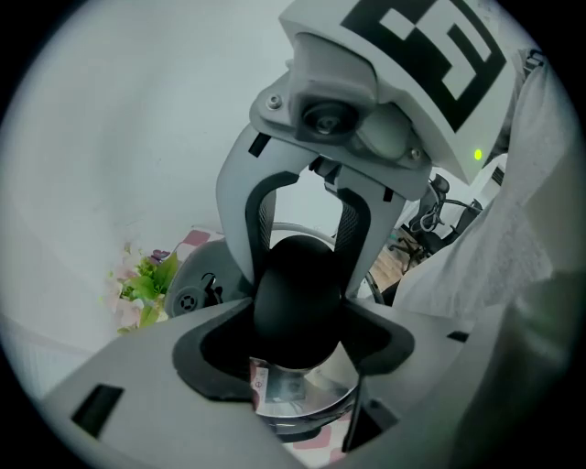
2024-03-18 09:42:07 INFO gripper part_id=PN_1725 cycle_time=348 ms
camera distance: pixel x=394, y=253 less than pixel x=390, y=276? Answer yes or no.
No
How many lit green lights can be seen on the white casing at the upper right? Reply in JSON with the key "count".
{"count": 1}
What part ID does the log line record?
The log line records the part ID PN_1725.
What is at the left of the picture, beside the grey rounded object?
It is a bunch of pale pink flowers with green leaves.
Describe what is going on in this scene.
Grey and black gripper jaws surround a dark, rounded object in the middle of the view, above a shiny round item on a red and white checked surface. A second gripper with a camera and a black and white marker reaches in from the top. Flowers stand to the left against a pale wall, and grey fabric and dark equipment are visible to the right.
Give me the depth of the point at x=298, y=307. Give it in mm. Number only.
80
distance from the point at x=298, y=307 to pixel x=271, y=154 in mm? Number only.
95
